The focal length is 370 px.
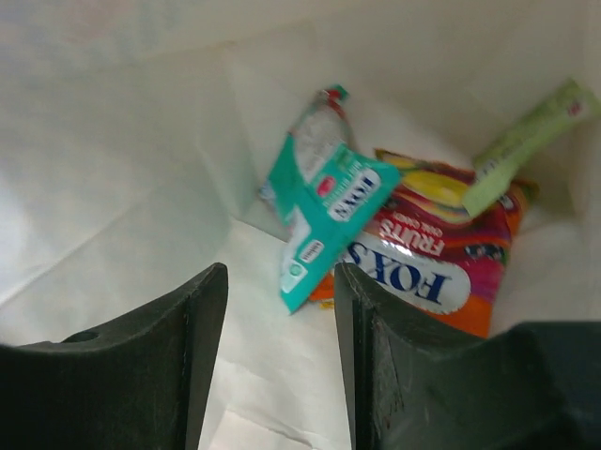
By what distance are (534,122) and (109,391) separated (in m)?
0.27

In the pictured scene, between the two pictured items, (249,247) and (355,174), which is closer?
(355,174)

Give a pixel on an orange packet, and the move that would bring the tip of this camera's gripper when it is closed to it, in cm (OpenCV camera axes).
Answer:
(427, 266), offset (9.1, 0.8, 9.3)

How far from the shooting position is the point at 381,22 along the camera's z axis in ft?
0.92

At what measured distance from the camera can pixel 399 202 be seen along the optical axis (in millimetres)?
264

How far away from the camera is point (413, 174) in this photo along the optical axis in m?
0.28

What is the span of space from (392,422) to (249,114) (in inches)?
13.29

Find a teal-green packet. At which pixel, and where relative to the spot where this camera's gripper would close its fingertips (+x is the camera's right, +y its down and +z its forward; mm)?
[324,219], offset (25, -23, 115)

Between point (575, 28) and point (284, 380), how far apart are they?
0.988ft

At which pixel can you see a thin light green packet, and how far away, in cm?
[526,141], 22.4 cm

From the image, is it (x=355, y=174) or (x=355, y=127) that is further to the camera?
(x=355, y=127)

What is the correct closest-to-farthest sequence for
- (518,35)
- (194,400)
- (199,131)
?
(194,400) → (518,35) → (199,131)

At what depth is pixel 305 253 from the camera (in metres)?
0.28

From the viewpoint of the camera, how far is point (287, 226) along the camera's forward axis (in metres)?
0.35

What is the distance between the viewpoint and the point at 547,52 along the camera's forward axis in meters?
0.25

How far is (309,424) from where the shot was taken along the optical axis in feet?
0.75

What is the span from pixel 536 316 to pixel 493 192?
78mm

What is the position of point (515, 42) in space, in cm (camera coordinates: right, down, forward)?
(15.1, -13.1, 25.7)

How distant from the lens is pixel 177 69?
286mm

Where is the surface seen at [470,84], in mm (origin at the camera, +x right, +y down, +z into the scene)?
(131, -111, 284)
